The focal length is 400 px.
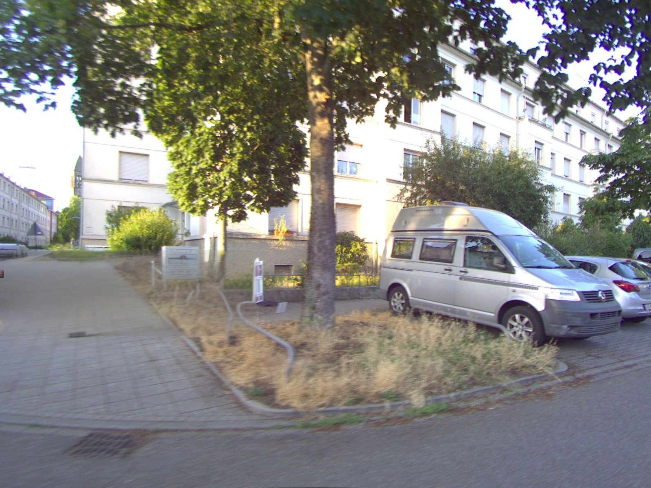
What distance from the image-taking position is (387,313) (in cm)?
833

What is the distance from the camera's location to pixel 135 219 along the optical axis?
14.3 meters

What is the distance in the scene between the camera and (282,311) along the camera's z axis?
840 cm

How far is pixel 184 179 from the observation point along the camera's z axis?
1154cm

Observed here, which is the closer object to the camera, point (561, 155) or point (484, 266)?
point (484, 266)

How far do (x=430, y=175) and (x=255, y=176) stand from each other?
303 inches

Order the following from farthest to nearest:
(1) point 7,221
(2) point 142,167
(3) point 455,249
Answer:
(1) point 7,221, (2) point 142,167, (3) point 455,249

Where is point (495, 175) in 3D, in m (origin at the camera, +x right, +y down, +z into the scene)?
(6.75, -2.61, 16.12)

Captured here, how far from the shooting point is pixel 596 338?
7.10m

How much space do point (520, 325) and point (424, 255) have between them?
251 cm

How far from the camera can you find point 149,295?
903cm

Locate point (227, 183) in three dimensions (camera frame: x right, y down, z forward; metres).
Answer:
(-2.82, -1.69, 11.50)

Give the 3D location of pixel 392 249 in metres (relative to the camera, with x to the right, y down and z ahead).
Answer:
(1.58, 0.12, 9.52)

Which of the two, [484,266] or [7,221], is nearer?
[484,266]

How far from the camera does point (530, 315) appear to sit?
651 cm

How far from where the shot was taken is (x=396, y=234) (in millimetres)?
9473

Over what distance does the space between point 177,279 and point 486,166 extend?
41.6ft

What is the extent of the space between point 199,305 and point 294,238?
11.1 meters

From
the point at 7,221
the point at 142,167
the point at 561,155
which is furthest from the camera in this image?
the point at 7,221

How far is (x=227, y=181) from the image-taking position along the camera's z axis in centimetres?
1153

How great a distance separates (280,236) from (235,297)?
9.70 meters

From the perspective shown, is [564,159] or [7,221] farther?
[7,221]

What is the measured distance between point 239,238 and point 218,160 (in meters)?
5.18
